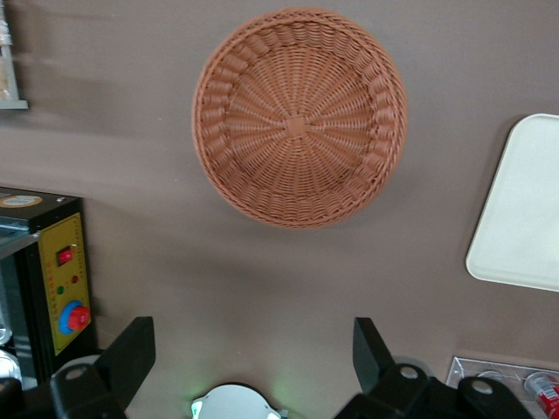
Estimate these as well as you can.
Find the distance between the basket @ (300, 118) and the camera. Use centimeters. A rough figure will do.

49cm

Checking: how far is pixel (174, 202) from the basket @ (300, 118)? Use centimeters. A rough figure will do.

26cm

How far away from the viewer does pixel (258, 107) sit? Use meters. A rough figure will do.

0.50m

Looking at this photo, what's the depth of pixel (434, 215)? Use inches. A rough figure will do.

21in

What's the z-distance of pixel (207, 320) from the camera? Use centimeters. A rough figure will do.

65cm

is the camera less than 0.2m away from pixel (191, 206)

No

